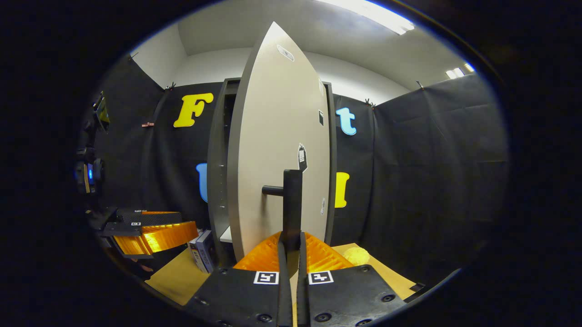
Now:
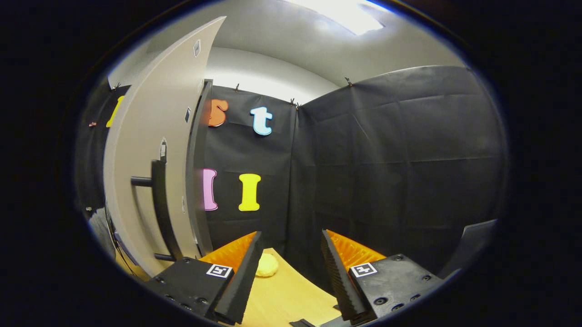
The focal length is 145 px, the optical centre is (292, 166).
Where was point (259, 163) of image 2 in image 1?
[347, 162]
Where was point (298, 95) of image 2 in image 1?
[368, 94]
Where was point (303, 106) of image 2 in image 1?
[378, 106]
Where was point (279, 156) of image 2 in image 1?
[365, 154]
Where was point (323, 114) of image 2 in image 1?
[402, 116]
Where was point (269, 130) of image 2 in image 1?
[354, 130]
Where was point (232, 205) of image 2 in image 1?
hidden
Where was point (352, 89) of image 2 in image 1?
[425, 93]
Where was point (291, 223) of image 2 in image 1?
[371, 219]
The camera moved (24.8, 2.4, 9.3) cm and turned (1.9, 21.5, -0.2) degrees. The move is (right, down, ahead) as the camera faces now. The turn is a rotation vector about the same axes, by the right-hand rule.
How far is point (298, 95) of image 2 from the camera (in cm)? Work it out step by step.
In image 1: (368, 94)
Lens distortion: too large to triangulate
Depth by eye ~ 149.3 cm
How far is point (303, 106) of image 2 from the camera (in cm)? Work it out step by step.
In image 1: (378, 106)
Lens distortion: too large to triangulate
Depth by eye ~ 114.1 cm
